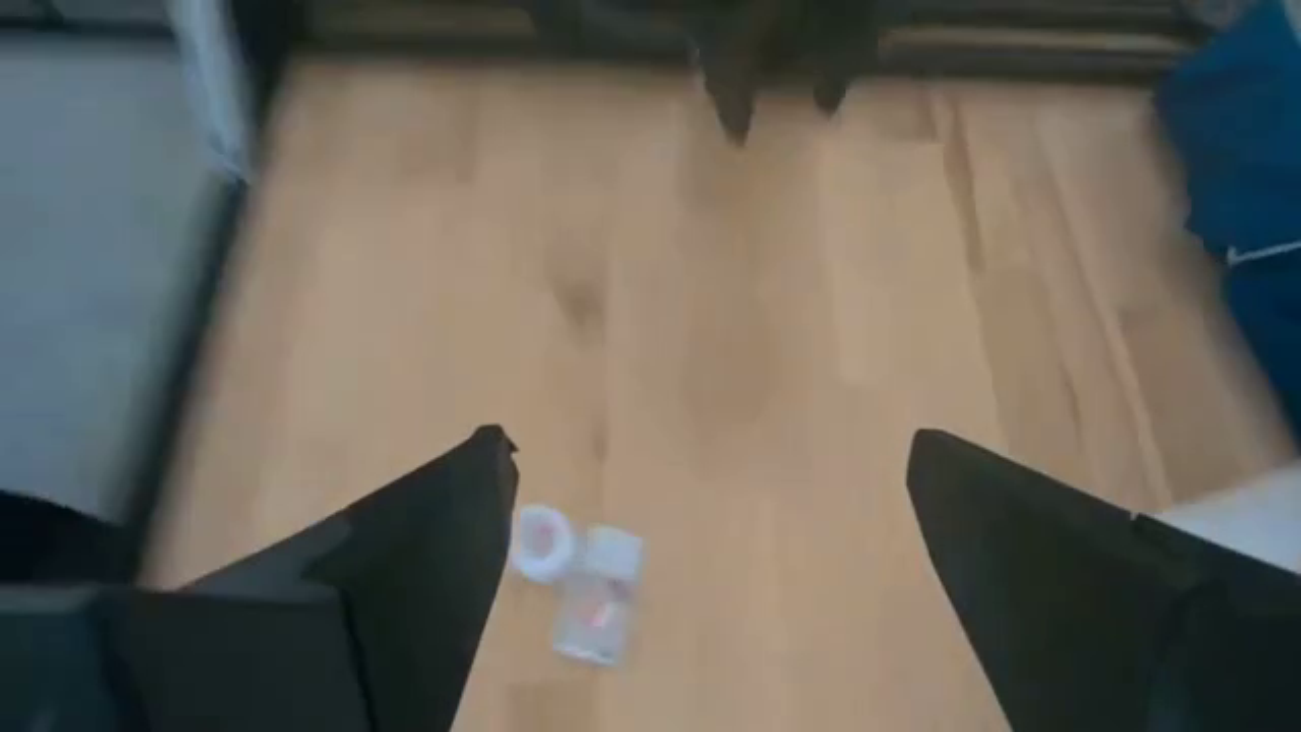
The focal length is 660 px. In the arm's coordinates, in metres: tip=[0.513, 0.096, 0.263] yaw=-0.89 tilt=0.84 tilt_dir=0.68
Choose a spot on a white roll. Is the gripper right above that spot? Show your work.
White roll: at (543, 541)
Going straight down, the gripper lands at: (664, 633)
Gap right in the picture ≈ -0.057 m
Gap up in the picture ≈ 0.033 m
Picture right, in the arm's axes = (cos(yaw), sin(yaw)) = (cos(-0.89), sin(-0.89)) = (0.629, -0.777)
Picture up, in the arm's axes = (-sin(yaw), cos(yaw)) = (0.777, 0.629)
Move = gap right * picture right + gap up * picture up = -0.057 * (0.629, -0.777) + 0.033 * (0.777, 0.629) = (-0.010, 0.065) m
Target = tip + move = (0.513, 0.096) + (-0.010, 0.065) = (0.503, 0.161) m
Length of the move = sqrt((-0.010)^2 + 0.065^2) = 0.066 m
Lined up (within 0.02 m)? 0.066 >= 0.02, so no
